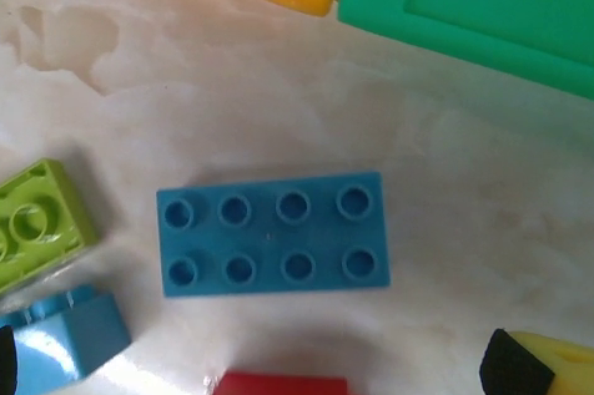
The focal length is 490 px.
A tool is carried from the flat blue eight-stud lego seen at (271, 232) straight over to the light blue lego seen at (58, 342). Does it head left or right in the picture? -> left
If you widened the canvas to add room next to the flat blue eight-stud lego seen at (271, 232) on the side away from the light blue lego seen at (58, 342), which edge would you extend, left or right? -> right
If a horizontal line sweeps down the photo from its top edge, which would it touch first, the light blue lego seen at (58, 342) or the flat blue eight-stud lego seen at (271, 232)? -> the flat blue eight-stud lego
